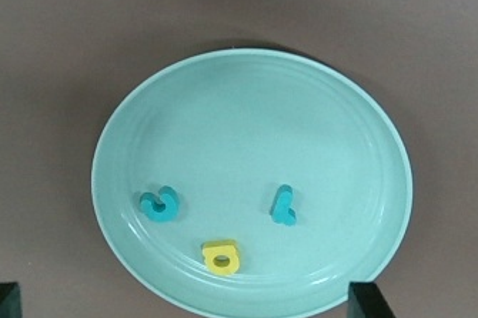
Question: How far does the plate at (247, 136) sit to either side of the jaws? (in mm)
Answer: I need to move sideways to line up with the plate, and the move is 27 mm to the right.

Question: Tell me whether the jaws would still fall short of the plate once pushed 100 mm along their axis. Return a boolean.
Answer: True

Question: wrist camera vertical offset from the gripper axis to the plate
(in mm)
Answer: The TCP, moving up or down in the tool frame to center on the plate, needs to go 13 mm up.

